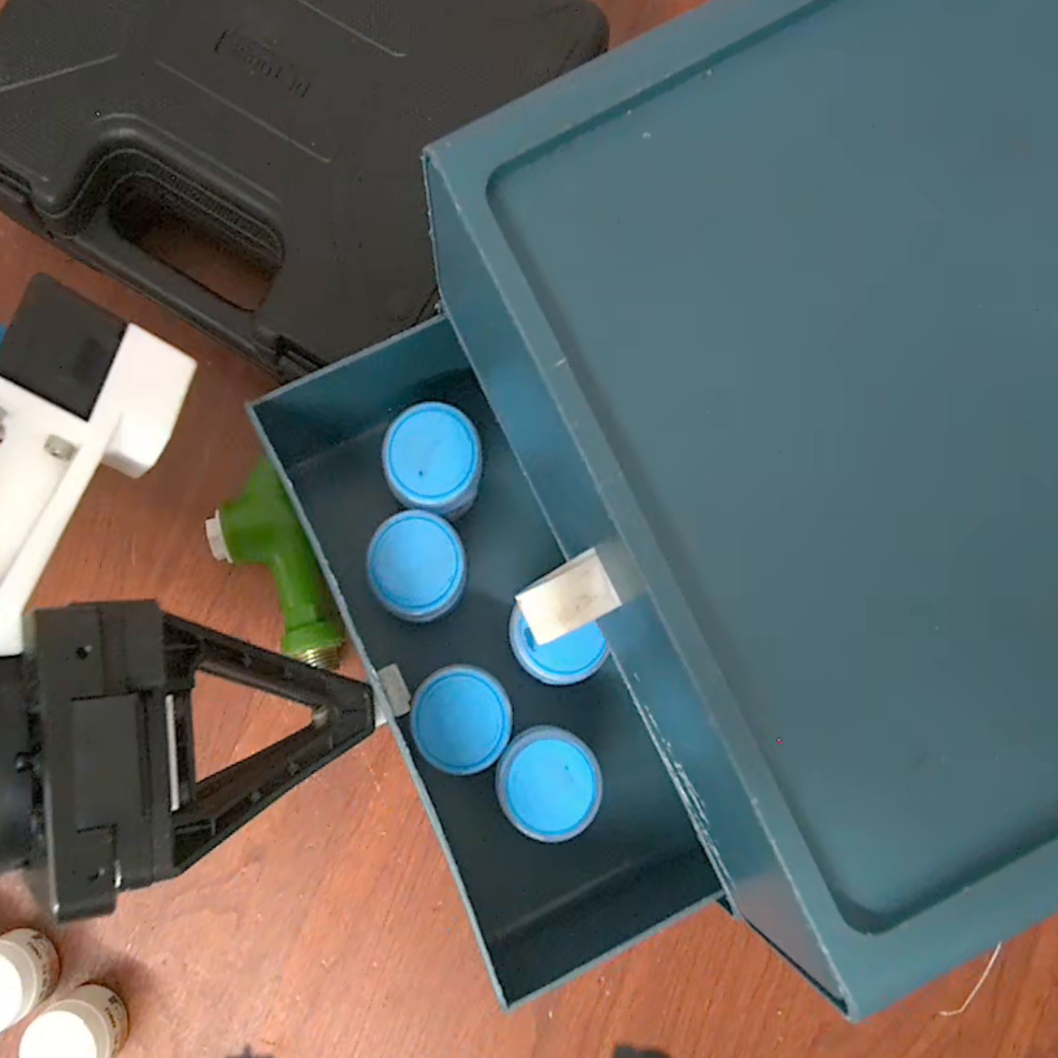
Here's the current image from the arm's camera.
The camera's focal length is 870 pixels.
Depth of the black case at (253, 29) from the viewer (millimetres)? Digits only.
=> 356
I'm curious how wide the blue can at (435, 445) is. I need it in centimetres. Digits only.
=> 3.5
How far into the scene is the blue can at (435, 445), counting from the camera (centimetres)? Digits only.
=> 29.7
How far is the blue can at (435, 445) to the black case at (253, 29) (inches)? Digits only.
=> 7.6
